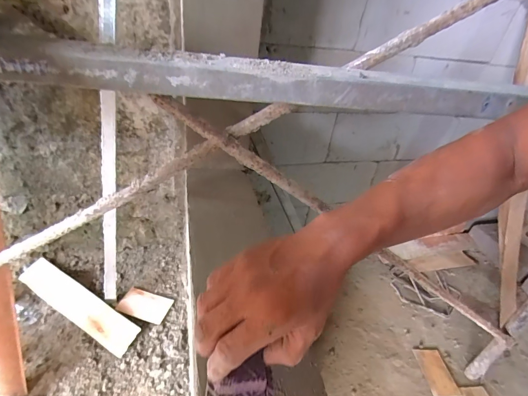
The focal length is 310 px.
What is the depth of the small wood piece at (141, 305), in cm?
113.3
